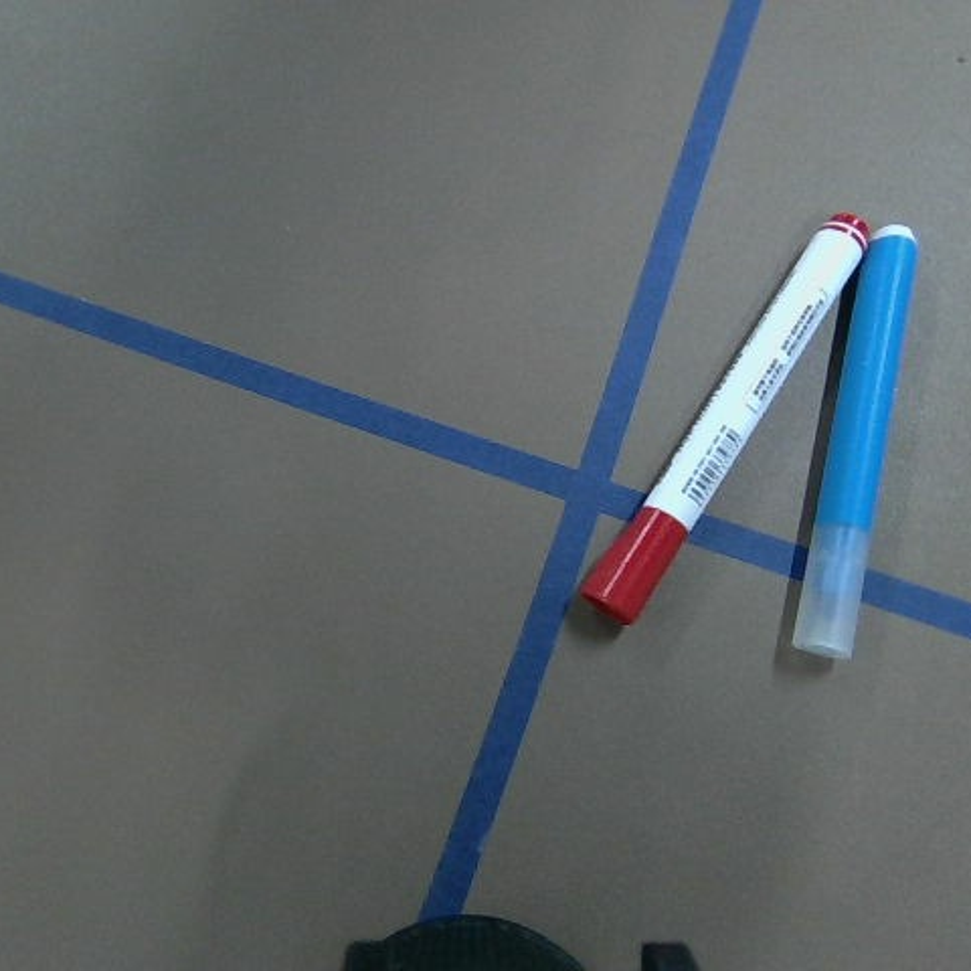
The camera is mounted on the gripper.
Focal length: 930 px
Operator: I'm about to grab the marker at 626,575. How wide is it? (in cm) Tell me briefly.
Robot: About 1.4 centimeters.
